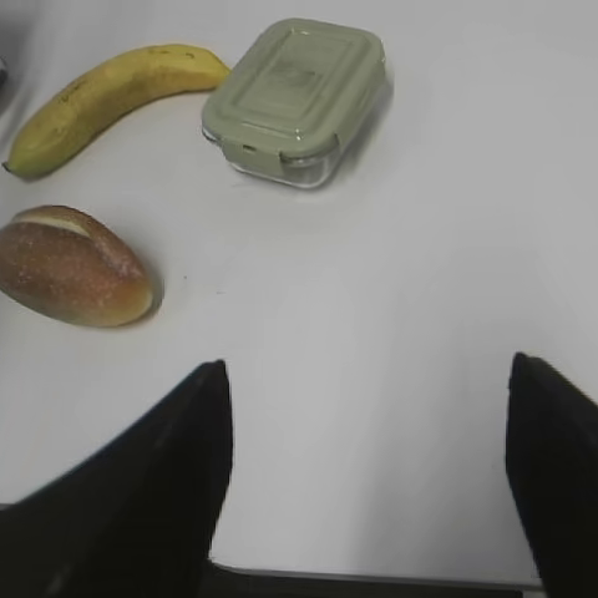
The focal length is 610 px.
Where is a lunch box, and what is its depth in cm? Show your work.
Location: (297, 92)
Edges: (240, 59), (357, 136)
Size in pixels = sqrt((357 - 240)^2 + (136 - 59)^2) = 140 px
Real size: about 10.8 cm
Depth = focal length * real size / size in pixels = 610 * 10.8 / 140 = 47.1 cm
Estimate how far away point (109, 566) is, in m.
0.067
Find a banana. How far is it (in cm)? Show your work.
Location: (111, 92)
Edges: (10, 151), (208, 50)
Size in pixels = sqrt((208 - 10)^2 + (151 - 50)^2) = 222 px
Real size: about 17.6 cm
Depth = focal length * real size / size in pixels = 610 * 17.6 / 222 = 48.4 cm
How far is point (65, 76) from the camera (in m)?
0.561
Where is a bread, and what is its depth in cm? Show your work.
Location: (64, 267)
Edges: (46, 315), (94, 219)
Size in pixels = sqrt((94 - 46)^2 + (315 - 219)^2) = 107 px
Real size: about 6.5 cm
Depth = focal length * real size / size in pixels = 610 * 6.5 / 107 = 37.1 cm
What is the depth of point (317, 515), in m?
0.326
